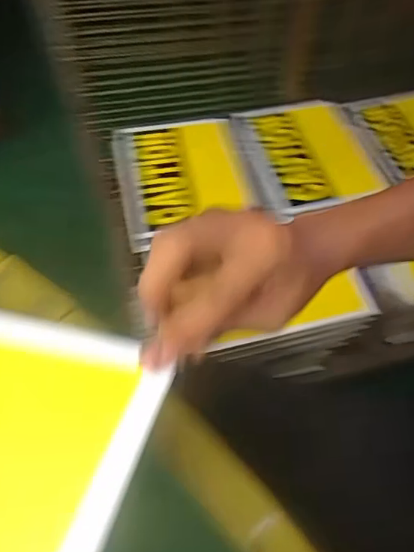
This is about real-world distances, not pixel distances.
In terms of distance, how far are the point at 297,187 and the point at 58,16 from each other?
57.6cm

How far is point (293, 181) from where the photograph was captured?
1093mm

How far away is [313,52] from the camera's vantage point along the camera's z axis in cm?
115.8

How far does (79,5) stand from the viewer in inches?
35.18

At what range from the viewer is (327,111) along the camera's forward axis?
1238mm

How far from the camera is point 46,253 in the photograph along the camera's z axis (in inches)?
69.57

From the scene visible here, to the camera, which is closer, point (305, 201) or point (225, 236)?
point (225, 236)

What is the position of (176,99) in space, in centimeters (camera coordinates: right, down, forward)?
(-7.1, -41.6, 115.5)

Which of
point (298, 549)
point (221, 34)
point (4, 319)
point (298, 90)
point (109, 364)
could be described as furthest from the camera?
point (298, 90)

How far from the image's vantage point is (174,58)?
106.7 cm

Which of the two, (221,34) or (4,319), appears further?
(221,34)

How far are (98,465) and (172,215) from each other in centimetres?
82.8

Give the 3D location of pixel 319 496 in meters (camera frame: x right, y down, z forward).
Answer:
(0.104, 0.201, 0.472)

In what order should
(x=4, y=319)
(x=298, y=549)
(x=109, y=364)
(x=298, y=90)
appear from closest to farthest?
(x=109, y=364), (x=4, y=319), (x=298, y=549), (x=298, y=90)

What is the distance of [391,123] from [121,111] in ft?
2.258

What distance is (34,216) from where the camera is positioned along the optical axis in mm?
1730

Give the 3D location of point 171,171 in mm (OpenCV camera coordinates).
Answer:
(-78, -232, 1107)

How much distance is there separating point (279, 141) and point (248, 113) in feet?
0.365

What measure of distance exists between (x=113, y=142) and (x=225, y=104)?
28.5 cm

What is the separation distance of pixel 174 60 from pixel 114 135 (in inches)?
9.20

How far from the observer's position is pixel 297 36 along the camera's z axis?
43.22 inches

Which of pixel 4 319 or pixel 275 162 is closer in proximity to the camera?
pixel 4 319

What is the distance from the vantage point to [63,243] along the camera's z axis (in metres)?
1.764
